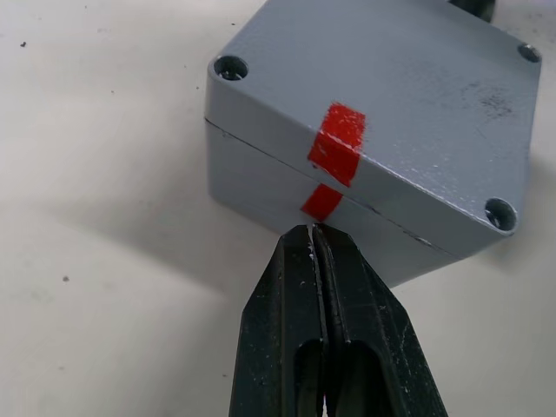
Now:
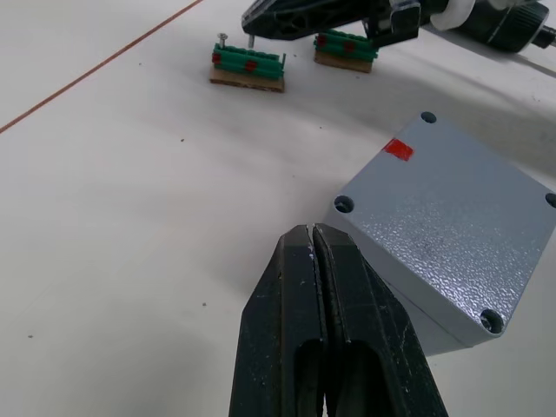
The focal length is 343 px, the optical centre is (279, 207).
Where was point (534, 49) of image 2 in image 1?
out of view
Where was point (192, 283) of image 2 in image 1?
[48, 250]
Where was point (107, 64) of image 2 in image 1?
out of view
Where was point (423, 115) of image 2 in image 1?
out of view
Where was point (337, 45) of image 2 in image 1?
out of view
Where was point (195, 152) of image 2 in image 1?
[47, 64]
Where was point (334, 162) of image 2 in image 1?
hidden
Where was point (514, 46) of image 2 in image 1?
out of view
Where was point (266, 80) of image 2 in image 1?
out of view
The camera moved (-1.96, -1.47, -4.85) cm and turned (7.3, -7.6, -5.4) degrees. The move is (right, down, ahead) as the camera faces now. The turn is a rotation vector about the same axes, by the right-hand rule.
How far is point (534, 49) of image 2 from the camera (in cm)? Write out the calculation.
Match in image 1: out of view, so can't triangulate
Estimated depth ≈ 30.5 cm
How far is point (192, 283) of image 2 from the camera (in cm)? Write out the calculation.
Match in image 1: (48, 250)
Lens distortion: small
Corrected for the turn = (48, 250) rotated by (-7.3, 7.6, 5.4) degrees = (101, 271)
Shift in x = 101 - 192 = -91 px
Pixels from centre = 101 - 279 = -178 px
Depth = (focal length × move right - pixels from centre × move ahead) / shift = (343 × (-1.96) - (-178) × (-4.85)) / (-91) = (-672.28 - 863.3) / (-91) = -1535.58 / (-91) = 16.9 cm
